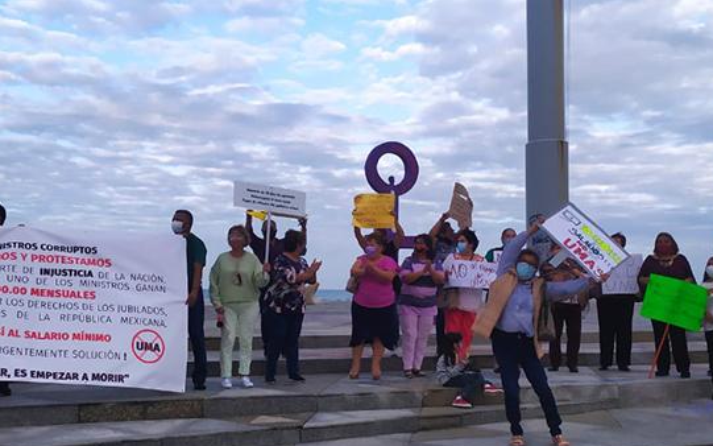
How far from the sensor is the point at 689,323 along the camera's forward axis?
33.6ft

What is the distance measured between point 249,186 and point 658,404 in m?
5.51

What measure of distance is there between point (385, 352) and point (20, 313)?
16.4 feet

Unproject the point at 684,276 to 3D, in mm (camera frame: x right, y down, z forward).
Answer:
(3951, 648, 10729)

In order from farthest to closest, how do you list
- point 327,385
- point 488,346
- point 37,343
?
point 488,346 > point 327,385 > point 37,343

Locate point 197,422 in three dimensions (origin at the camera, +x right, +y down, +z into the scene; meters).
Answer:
(-1.50, 1.88, 8.05)

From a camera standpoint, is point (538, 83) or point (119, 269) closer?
point (119, 269)

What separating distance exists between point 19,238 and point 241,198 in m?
3.05

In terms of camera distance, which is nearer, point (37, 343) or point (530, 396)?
point (37, 343)

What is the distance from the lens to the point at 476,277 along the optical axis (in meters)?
10.2

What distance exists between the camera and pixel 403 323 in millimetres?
10494

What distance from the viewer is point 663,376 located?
36.7ft

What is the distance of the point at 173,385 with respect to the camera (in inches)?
336

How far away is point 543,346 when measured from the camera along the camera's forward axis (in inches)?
485

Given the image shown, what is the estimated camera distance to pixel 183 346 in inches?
343

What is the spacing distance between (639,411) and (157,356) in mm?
5358

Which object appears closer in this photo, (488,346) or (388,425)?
(388,425)

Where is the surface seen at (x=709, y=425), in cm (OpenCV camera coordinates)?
(355, 204, 893)

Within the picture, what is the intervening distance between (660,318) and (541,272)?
150 cm

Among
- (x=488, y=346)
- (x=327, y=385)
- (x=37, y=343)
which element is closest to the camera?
(x=37, y=343)

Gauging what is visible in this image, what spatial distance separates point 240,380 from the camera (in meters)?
9.88

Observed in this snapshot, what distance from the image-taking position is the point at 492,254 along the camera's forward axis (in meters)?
12.7

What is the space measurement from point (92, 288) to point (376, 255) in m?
3.25
